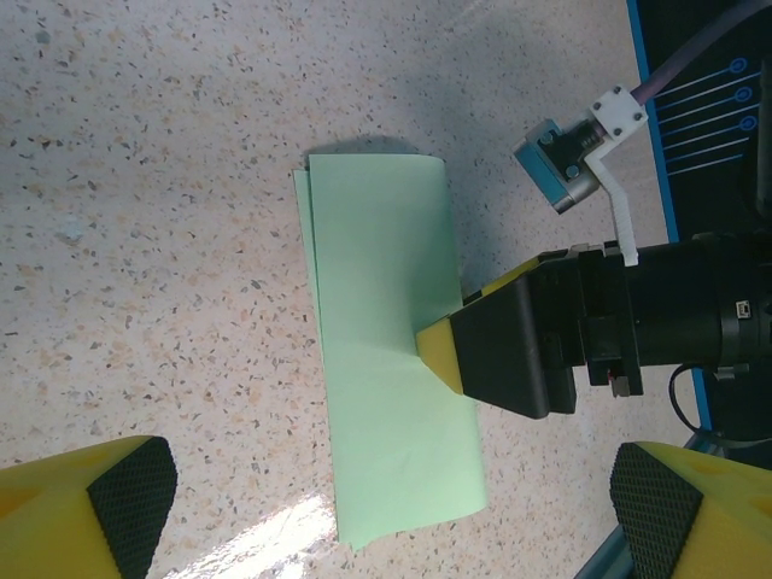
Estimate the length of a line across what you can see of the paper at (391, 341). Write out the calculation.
Actual size: about 20.7 cm
Opposite edges: (368, 155), (414, 527)
Size in the image = sqrt((414 - 368)^2 + (527 - 155)^2) = 375 px
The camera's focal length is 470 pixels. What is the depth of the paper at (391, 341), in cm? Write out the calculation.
Depth = focal length * actual size / size in the image = 470 * 20.7 / 375 = 25.9 cm
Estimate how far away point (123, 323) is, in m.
0.17
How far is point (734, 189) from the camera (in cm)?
59.6
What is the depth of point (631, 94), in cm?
19.6
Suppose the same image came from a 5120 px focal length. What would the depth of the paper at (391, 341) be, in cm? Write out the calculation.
Depth = focal length * actual size / size in the image = 5120 * 20.7 / 375 = 282.6 cm
